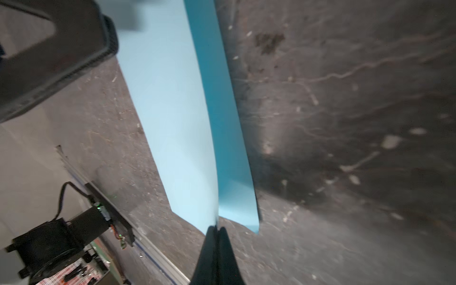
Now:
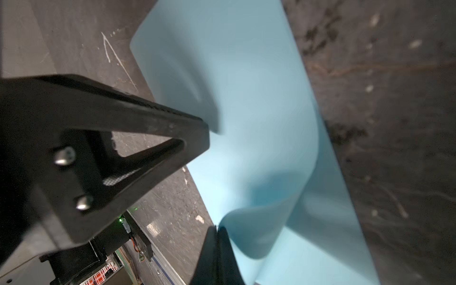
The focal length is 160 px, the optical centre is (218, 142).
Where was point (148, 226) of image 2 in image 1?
[128, 210]
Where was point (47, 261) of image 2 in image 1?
[15, 251]
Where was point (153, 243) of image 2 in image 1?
[135, 226]
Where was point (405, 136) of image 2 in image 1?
[308, 32]
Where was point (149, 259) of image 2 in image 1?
[131, 244]
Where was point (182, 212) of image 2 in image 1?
[157, 175]
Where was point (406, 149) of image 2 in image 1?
[309, 43]
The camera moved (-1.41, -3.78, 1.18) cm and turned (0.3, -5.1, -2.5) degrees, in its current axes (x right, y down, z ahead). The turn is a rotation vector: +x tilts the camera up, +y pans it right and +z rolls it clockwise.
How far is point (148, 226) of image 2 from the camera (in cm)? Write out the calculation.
In image 1: (128, 210)
Lens distortion: small, but non-square pixels can throw off triangulation
Depth by eye ≈ 30.0 cm
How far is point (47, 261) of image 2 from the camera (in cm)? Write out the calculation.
In image 1: (15, 251)
Lens distortion: small, but non-square pixels can throw off triangulation
Depth by eye ≈ 27.0 cm
